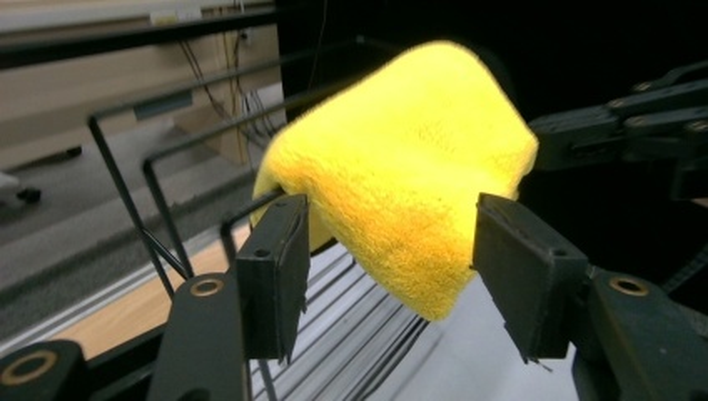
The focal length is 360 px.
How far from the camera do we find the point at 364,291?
0.416 metres

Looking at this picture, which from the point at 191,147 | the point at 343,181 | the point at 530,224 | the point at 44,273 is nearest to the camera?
the point at 530,224

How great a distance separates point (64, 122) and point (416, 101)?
1322mm

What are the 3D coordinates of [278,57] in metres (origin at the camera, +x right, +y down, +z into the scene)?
(-0.321, -0.602, 1.520)

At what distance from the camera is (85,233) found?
50.58 inches

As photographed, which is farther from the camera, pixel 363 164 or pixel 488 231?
pixel 363 164

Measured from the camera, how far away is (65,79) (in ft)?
3.410

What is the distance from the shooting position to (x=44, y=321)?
103.2cm

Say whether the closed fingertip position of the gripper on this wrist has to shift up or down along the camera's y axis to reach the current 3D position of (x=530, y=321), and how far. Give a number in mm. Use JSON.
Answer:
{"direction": "down", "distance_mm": 17}

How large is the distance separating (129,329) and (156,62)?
1091mm

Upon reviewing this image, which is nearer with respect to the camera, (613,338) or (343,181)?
(613,338)

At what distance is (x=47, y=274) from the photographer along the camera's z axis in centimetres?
114.3

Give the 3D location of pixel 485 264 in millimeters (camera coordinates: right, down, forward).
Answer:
(34, 17, 94)

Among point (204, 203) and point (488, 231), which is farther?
point (204, 203)

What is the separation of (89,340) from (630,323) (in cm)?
46.4

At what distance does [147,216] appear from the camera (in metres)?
1.370

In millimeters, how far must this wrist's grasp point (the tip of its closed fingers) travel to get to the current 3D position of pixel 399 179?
29

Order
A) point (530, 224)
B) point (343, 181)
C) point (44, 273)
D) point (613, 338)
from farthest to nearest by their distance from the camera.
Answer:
1. point (44, 273)
2. point (343, 181)
3. point (530, 224)
4. point (613, 338)

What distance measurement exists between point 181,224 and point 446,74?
1387 mm

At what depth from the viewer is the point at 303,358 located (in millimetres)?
350

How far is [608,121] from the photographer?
0.177 meters

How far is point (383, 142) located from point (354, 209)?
0.028 meters

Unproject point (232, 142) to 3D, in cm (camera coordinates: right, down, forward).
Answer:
(-54.1, -25.8, 161.1)

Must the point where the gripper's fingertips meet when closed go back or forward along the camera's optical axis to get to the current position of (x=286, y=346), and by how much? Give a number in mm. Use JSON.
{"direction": "back", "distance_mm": 38}

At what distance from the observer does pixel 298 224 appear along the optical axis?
0.279 feet

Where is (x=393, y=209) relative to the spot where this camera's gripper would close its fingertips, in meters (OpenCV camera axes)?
(0.005, -0.004, 0.021)

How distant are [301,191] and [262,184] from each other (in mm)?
17
